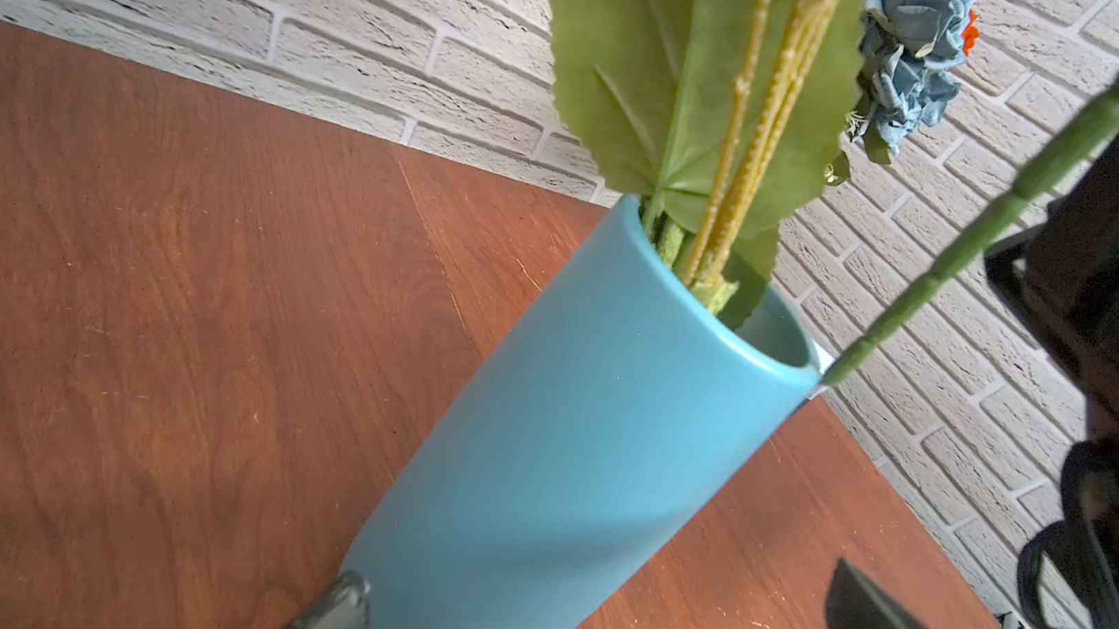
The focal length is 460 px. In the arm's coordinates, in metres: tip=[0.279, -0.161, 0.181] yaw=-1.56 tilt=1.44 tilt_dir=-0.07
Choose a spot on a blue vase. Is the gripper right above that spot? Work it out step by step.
Blue vase: pixel (619, 405)
Where the gripper would land: below the picture
Gap right in the picture ≈ -0.003 m
Gap up in the picture ≈ 0.035 m
Picture right, in the arm's axes = (cos(yaw), sin(yaw)) = (cos(-1.56), sin(-1.56)) = (0.011, -1.000)
Picture up, in the arm's axes = (-sin(yaw), cos(yaw)) = (1.000, 0.011)
Move = gap right · picture right + gap up · picture up = -0.003 · (0.011, -1.000) + 0.035 · (1.000, 0.011) = (0.035, 0.003) m
New position = tip + move = (0.279, -0.161) + (0.035, 0.003) = (0.314, -0.158) m
Distance to move = √(0.035² + 0.003²) = 0.035 m
Lined up (within 0.02 m)? 0.035 ≥ 0.02, so no
